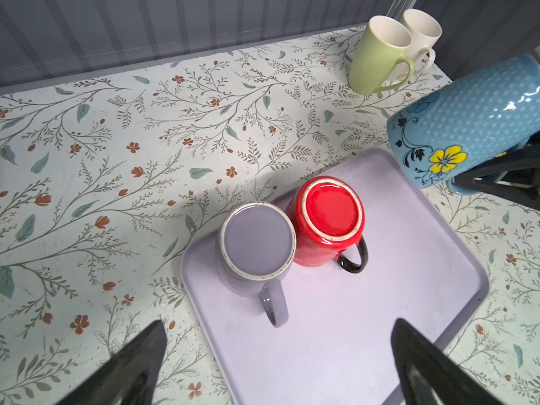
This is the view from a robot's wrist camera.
Distance of the purple mug seen at (257,241) from the gripper fingertips, in meters? A rough figure will do. Number only.
=> 0.13
